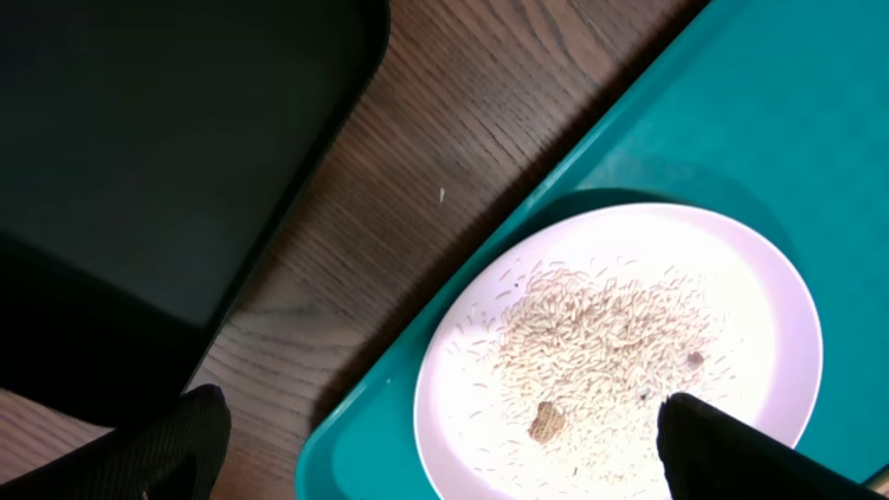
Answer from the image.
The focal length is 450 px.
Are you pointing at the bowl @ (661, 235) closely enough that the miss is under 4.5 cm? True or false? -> False.
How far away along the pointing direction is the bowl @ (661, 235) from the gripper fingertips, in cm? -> 10.2 cm.
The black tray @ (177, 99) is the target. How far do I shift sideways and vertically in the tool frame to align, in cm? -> 10.3 cm left, 4.9 cm up.
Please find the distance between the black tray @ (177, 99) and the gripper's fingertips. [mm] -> 157 mm.
